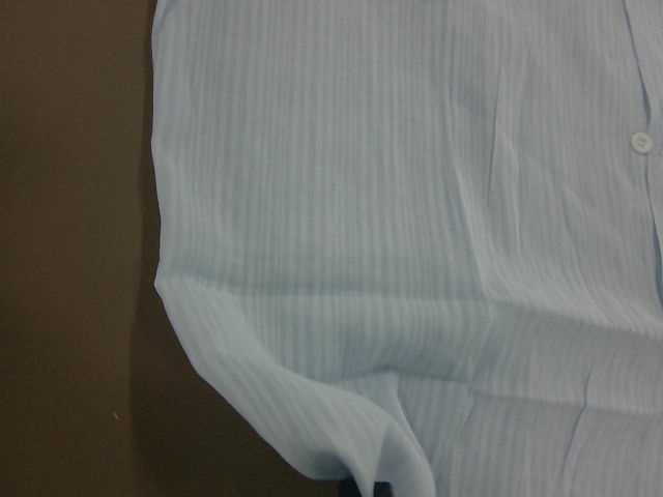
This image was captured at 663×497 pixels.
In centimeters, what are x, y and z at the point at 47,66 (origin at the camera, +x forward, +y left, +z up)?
(21.1, 12.5, 8.1)

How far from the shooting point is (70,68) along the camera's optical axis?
21.3 cm

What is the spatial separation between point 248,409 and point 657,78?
293 millimetres

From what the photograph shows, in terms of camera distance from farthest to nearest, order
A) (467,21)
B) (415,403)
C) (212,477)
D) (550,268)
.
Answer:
(467,21) → (550,268) → (415,403) → (212,477)

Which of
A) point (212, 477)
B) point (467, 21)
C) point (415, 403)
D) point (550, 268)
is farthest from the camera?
point (467, 21)

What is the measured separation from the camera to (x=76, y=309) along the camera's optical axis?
0.193 meters

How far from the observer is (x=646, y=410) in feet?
0.762

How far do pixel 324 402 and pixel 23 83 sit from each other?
186 millimetres

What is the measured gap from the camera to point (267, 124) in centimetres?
22.6

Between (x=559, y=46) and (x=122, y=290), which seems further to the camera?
(x=559, y=46)

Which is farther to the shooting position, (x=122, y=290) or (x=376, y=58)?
(x=376, y=58)

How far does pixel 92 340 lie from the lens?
0.191 m

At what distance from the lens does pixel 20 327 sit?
187 millimetres

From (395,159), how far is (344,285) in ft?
0.222

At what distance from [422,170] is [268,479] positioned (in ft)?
0.509

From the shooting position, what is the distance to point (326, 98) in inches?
9.22

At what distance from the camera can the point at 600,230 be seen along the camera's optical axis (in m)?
0.250

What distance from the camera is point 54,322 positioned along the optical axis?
190mm

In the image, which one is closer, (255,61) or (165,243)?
(165,243)

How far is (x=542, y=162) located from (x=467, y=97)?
0.051 metres

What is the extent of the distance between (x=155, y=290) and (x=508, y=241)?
6.51 inches

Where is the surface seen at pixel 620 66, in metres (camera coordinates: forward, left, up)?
(0.276, -0.166, 0.106)

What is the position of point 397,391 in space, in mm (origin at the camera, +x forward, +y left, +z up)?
(210, -28, -61)
